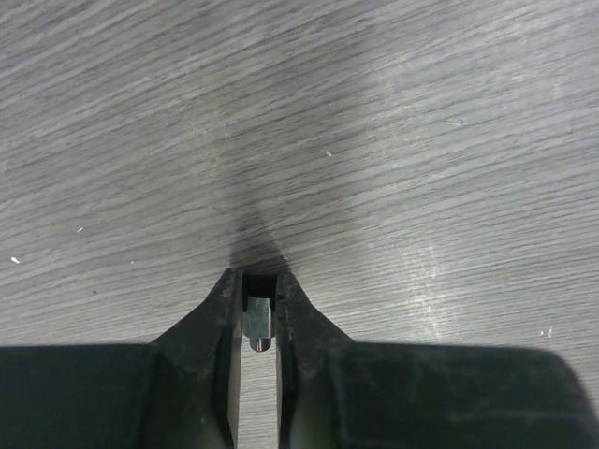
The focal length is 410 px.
(1) Which has more distance from the camera: point (x=371, y=311) or point (x=191, y=181)?
Solution: point (x=371, y=311)
(2) What distance is point (x=138, y=150) from the camera at? Report lengths in centimeters. Leave out the unit.
Solution: 12.0
(3) How much distance lies between point (x=209, y=213) and point (x=191, y=181), point to point? Report lengths in centimeters. Leave out the unit.
Solution: 1.3
(4) what's the real distance point (x=157, y=309) to point (x=105, y=180)
Report lengths in centimeters. Leave out the unit.
Solution: 6.2
(5) Kindly provide the distance between point (x=174, y=321) and point (x=371, y=311). Report lengths in centimeters. Leave out the unit.
Solution: 8.1
